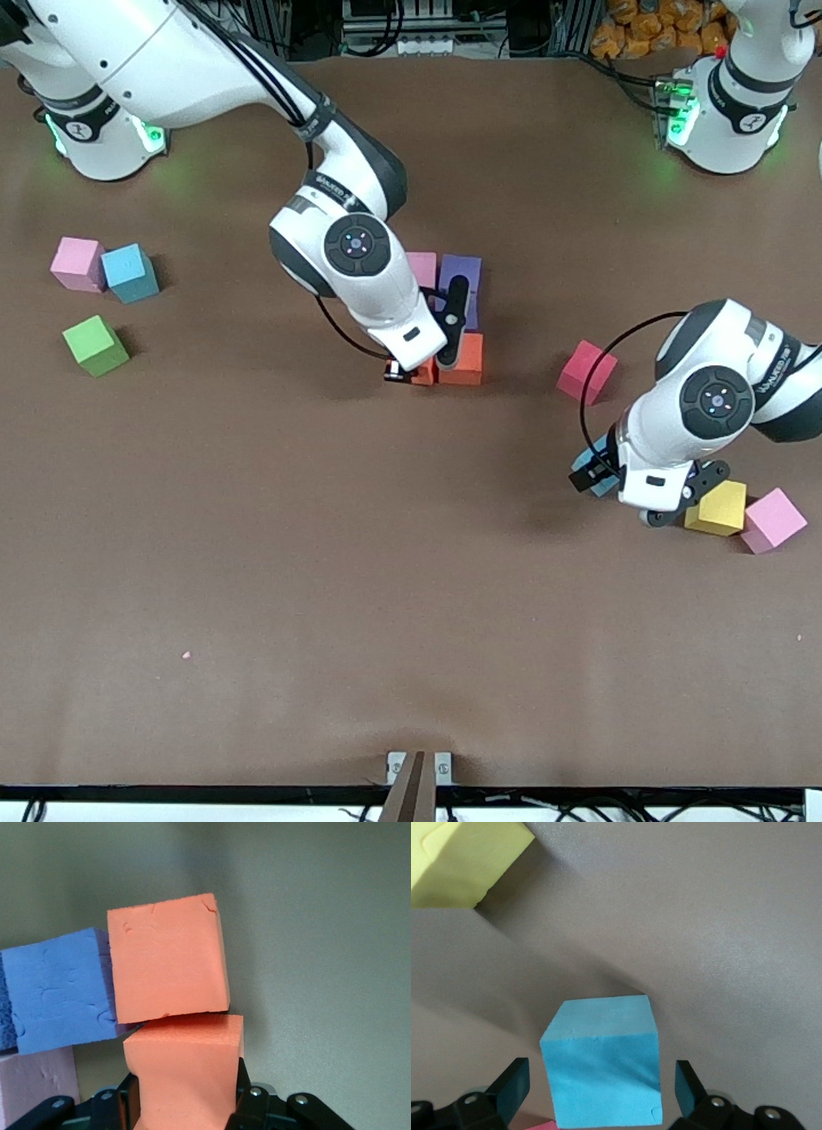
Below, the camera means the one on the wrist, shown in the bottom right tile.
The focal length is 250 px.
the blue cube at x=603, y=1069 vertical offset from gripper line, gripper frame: 17 millimetres up
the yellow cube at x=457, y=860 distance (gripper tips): 143 millimetres
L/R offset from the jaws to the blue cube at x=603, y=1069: 3 millimetres to the right
